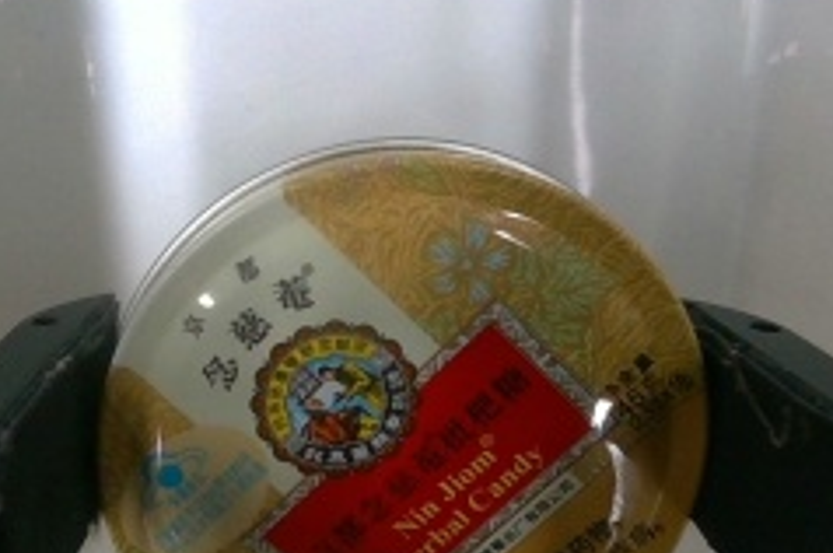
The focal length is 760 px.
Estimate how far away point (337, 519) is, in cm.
8.3
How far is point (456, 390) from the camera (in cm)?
8.0
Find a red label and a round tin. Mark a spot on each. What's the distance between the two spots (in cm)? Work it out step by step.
Red label: at (372, 530), depth ≈ 8.3 cm
Round tin: at (404, 404), depth ≈ 8.0 cm
Gap in the image plane ≈ 1.5 cm
Depth gap = 8.3 − 8.0 = 0.3 cm
Straight-line distance = √(gap in the image plane² + depth gap²) = √(1.5² + 0.3²) = 1.5 cm
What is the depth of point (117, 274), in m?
0.14
